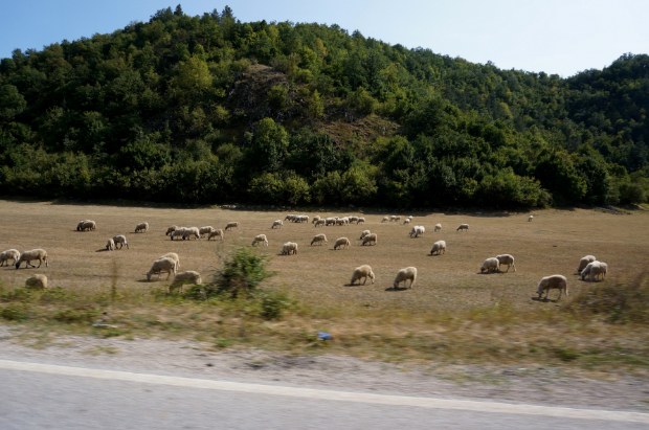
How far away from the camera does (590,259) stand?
69.4ft

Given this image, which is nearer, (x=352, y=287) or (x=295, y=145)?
(x=352, y=287)

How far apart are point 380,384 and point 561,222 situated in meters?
51.6

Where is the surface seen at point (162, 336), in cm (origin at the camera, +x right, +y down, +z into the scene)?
(-218, 164, 543)

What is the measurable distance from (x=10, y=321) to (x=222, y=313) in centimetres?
299

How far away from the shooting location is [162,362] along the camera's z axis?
14.5ft

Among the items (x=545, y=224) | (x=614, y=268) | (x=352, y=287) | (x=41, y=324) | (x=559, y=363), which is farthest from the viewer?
(x=545, y=224)

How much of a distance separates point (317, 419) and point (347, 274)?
16883 mm

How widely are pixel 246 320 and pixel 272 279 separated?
36.1ft

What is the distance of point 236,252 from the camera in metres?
8.84

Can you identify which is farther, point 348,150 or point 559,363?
point 348,150

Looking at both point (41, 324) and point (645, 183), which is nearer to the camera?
point (41, 324)

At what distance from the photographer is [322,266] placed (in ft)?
72.4

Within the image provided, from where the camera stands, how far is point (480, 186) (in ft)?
187

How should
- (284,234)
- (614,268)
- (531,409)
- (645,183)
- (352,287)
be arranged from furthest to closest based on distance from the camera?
(645,183), (284,234), (614,268), (352,287), (531,409)

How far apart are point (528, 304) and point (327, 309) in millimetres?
8333

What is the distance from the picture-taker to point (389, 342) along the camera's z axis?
552cm

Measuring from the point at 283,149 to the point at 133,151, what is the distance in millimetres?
25280

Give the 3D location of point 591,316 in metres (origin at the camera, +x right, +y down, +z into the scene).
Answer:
(4.81, 1.83, 7.23)

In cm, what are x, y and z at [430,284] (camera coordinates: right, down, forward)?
(473, 307, 1789)

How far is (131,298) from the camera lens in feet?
26.9

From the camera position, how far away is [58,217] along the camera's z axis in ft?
144

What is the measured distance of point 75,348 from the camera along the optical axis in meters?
4.75
